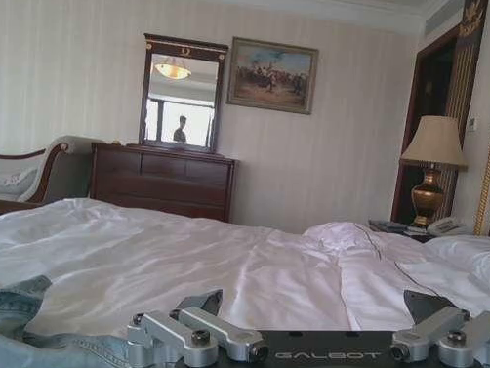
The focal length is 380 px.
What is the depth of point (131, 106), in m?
3.487
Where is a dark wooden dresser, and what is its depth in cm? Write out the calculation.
Position in the image: (186, 183)
Edges: (92, 171), (232, 189)
Apparent size = sqrt((232 - 92)^2 + (189 - 171)^2) = 141 px
True size ≈ 113.6 cm
Distance from the camera = focal length * true size / apparent size = 380 * 113.6 / 141 = 306.2 cm
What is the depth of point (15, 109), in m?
3.405
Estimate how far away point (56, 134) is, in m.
3.459
